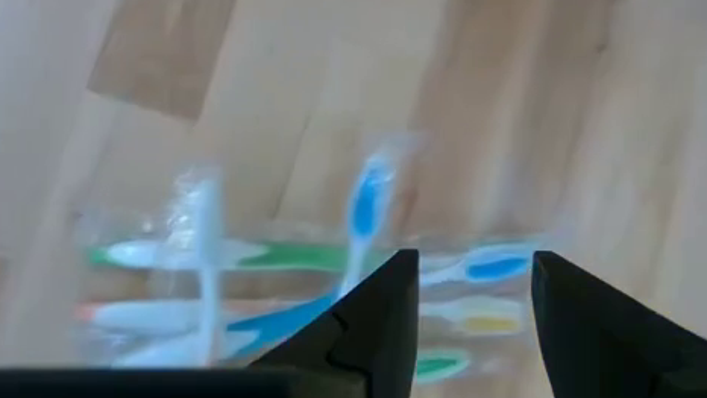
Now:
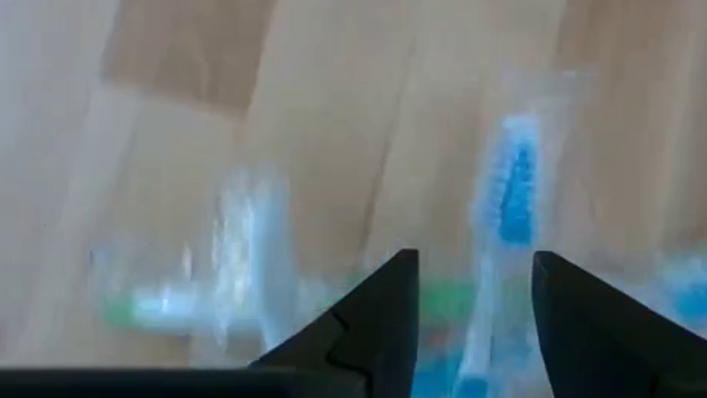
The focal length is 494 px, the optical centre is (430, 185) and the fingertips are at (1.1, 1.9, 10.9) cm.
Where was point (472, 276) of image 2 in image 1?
[345, 246]
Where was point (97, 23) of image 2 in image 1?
[88, 48]
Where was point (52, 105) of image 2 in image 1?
[49, 105]
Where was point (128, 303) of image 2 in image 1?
[102, 251]
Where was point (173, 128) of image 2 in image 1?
[142, 129]
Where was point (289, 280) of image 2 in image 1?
[220, 240]
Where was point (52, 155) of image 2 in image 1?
[48, 142]
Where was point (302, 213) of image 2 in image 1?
[232, 195]
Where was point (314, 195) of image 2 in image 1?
[242, 183]
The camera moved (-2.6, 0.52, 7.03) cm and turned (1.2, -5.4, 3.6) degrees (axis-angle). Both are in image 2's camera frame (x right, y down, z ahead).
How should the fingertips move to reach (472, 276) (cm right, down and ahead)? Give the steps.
Match in image 1: (345, 246)
Lens distortion: small
Without the rotation = (345, 246) rotated by (-1.2, 5.4, -3.6) degrees = (396, 260)
Disparity in x = 396 - 472 = -76 px
Pixels from centre = 396 - 430 = -34 px
Depth = (focal length × move right - pixels from centre × move ahead) / disparity = (494 × (-2.6) - (-34) × 7.03) / (-76) = (-1284.4 - (-239.02)) / (-76) = -1045.38 / (-76) = 13.8 cm
Right of the camera = (x - centre x) × depth / focal length = (472 - 430) × 13.8 / 494 = 1.2 cm
Down from the camera = (y - centre y) × depth / focal length = (276 - 185) × 13.8 / 494 = 2.5 cm
From the fingertips = (right, down, depth) - fingertips = (1.2, 2.5, 13.8) - (1.1, 1.9, 10.9) = (0.1, 0.6, 2.9) cm
Is that point where the fingertips would close? no
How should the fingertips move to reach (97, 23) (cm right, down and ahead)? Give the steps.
Match in image 1: (88, 48)
Lens distortion: small
Without the rotation = (88, 48) rotated by (-1.2, 5.4, -3.6) degrees = (147, 86)
Disparity in y = 86 - 23 = 63 px
Pixels from centre = 86 - 185 = -99 px
Depth = (focal length × move down - pixels from centre × move ahead) / disparity = (494 × 0.52 - (-99) × 7.03) / 63 = (256.88 - (-695.97)) / 63 = 952.85 / 63 = 15.1 cm
Right of the camera = (x - centre x) × depth / focal length = (97 - 430) × 15.1 / 494 = -10.2 cm
Down from the camera = (y - centre y) × depth / focal length = (23 - 185) × 15.1 / 494 = -5.0 cm
From the fingertips = (right, down, depth) - fingertips = (-10.2, -5.0, 15.1) - (1.1, 1.9, 10.9) = (-11.3, -6.9, 4.2) cm
Is that point where the fingertips would close? no
